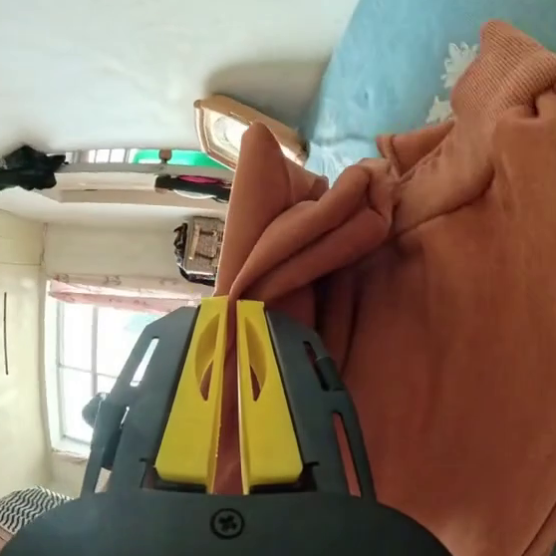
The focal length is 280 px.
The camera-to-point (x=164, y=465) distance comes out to 2.1 in.
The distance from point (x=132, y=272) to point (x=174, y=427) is 136.6 in.
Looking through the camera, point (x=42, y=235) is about 107.1 in away.
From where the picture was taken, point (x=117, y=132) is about 37.0 in away.
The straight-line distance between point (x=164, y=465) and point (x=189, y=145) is 50.0 in.
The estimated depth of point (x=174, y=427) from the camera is 2.4 in.
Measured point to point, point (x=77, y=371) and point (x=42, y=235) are 77.0 in apart.
